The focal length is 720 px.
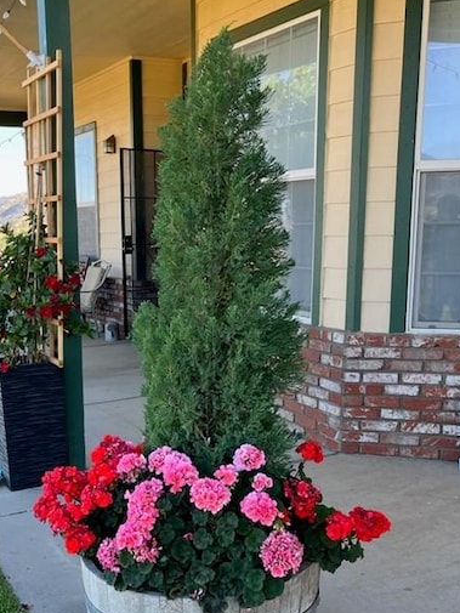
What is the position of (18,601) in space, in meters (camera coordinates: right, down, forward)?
(-0.74, 1.04, 2.41)

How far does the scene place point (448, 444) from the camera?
3.95 m

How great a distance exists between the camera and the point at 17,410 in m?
3.46

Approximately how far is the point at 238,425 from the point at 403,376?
2295 mm

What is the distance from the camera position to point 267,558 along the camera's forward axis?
162 centimetres

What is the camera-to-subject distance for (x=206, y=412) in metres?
1.90

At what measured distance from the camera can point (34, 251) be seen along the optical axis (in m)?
3.54

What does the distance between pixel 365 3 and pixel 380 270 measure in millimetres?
1323

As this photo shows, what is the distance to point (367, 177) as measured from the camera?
395 centimetres

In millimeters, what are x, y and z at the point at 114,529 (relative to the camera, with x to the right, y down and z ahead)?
(-293, 569, 1783)

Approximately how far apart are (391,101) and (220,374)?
98.7 inches

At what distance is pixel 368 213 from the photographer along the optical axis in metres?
3.97

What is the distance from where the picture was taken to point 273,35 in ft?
15.1

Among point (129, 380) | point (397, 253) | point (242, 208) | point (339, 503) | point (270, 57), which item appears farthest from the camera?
point (129, 380)

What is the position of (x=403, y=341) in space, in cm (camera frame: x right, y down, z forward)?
(92, 20, 395)

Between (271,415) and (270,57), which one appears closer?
(271,415)

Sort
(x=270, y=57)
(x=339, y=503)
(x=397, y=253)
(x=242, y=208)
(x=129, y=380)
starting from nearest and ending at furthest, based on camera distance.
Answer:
(x=242, y=208)
(x=339, y=503)
(x=397, y=253)
(x=270, y=57)
(x=129, y=380)

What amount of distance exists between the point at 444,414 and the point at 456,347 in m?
0.36

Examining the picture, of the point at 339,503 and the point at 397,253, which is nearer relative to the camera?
the point at 339,503

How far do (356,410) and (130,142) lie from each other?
16.5 feet

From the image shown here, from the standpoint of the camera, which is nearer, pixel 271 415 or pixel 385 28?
pixel 271 415

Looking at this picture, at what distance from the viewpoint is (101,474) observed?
1.81 meters

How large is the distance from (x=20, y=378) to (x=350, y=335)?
5.80 feet
